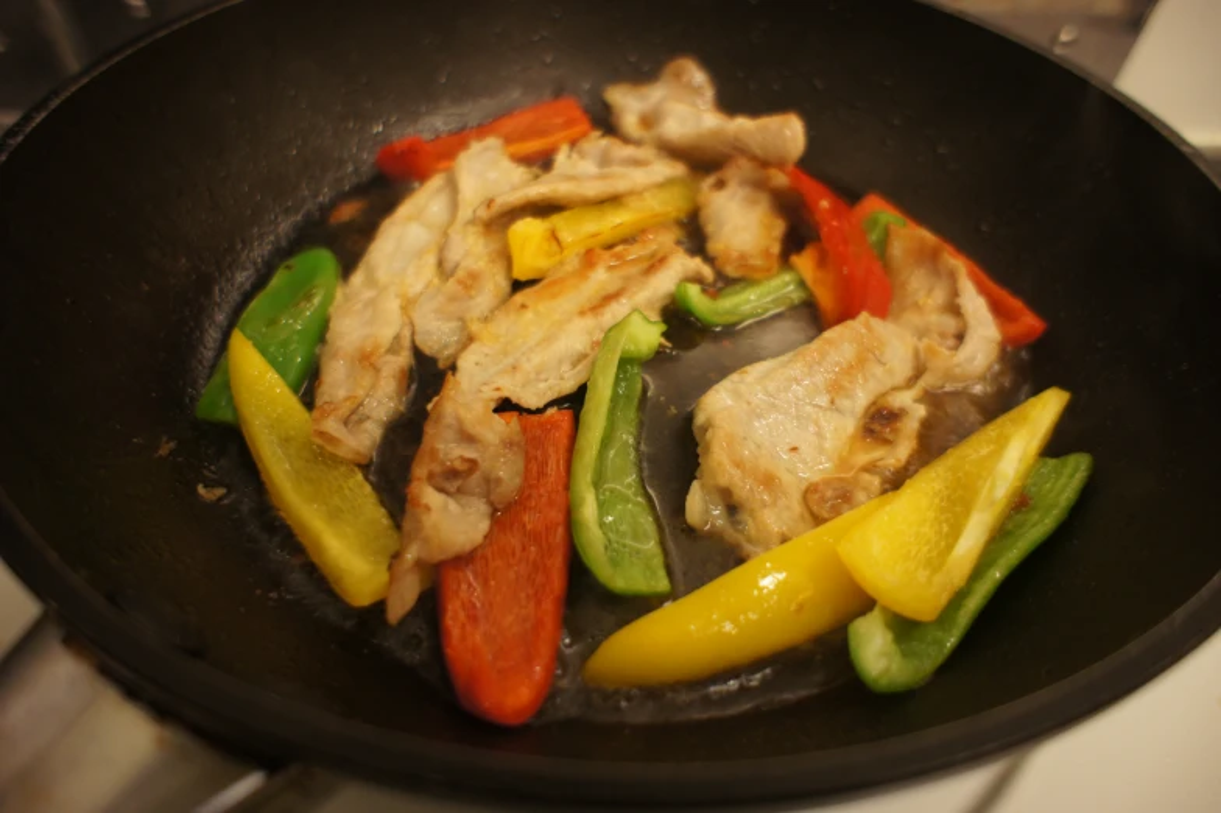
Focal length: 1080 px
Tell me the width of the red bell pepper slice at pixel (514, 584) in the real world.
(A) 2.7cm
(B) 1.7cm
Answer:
(A)
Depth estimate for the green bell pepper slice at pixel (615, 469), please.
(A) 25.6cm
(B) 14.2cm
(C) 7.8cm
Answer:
(A)
